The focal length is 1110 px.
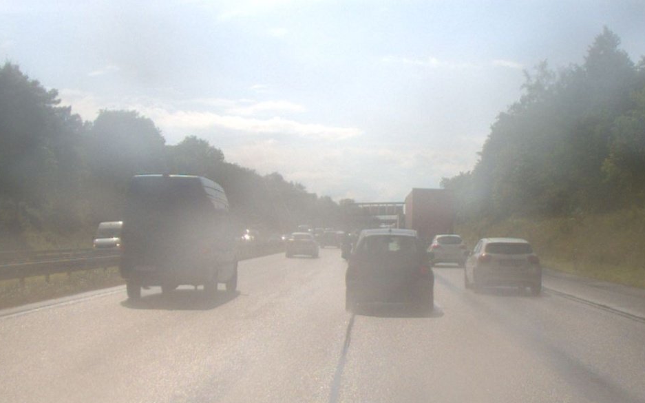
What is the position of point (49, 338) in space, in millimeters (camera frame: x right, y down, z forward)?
(-3796, 1832, 15798)

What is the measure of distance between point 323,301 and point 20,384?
1389 centimetres

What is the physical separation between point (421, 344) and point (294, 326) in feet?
10.8

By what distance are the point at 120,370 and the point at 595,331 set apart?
824 centimetres

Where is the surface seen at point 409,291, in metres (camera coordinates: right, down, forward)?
(1.64, 1.62, 20.84)

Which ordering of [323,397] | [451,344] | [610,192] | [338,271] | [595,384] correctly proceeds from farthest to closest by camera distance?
[610,192], [338,271], [451,344], [595,384], [323,397]

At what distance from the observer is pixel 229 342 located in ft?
49.9

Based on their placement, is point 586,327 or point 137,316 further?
point 137,316

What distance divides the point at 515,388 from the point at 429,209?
56.8 m

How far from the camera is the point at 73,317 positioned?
19.2m

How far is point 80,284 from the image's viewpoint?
28.3 metres

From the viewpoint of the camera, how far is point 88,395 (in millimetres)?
10345

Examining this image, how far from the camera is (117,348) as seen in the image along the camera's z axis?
14.4m

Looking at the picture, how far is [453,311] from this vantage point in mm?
21303

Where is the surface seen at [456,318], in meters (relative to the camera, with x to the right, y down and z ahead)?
(2.36, 1.97, 19.52)

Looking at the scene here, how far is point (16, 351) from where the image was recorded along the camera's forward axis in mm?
14061

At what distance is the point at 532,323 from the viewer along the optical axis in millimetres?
18782

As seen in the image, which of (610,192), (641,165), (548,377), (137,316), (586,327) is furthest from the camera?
(610,192)

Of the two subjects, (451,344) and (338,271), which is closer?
(451,344)

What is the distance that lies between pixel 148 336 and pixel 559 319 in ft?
24.7

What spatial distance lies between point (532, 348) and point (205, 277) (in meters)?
10.8

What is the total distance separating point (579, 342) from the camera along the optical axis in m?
15.5

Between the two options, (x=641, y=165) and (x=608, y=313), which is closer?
(x=608, y=313)
